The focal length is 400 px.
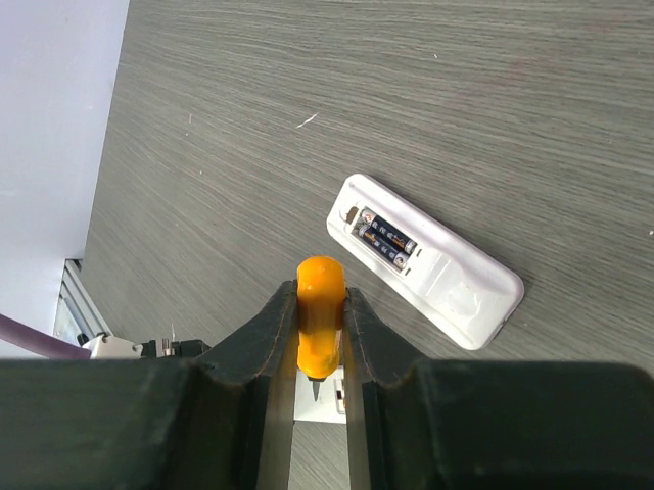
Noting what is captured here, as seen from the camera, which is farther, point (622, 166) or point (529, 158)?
point (529, 158)

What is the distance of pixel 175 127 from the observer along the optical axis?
46.3 centimetres

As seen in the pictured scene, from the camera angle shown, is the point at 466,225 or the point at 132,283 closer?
the point at 466,225

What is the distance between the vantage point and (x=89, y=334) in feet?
2.082

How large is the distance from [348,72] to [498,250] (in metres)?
0.168

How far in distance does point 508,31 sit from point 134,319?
0.519m

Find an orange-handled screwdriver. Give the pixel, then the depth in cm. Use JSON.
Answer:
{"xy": [319, 326], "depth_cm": 13.1}

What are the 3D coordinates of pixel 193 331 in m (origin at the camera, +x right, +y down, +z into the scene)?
(-0.145, 0.093, 0.429)

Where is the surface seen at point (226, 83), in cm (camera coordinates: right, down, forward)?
(-10.1, -16.0, 39.5)

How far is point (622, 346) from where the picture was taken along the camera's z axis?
7.19 inches

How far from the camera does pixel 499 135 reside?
0.221 meters

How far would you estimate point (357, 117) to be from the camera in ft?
0.941

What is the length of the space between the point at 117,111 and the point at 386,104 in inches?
18.71

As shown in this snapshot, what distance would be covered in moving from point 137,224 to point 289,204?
29.4cm

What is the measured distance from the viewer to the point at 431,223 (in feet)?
0.757

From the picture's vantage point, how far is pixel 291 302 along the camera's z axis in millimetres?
121

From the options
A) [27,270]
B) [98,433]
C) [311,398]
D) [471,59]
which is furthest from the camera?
[27,270]

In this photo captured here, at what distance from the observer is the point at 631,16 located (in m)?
0.183
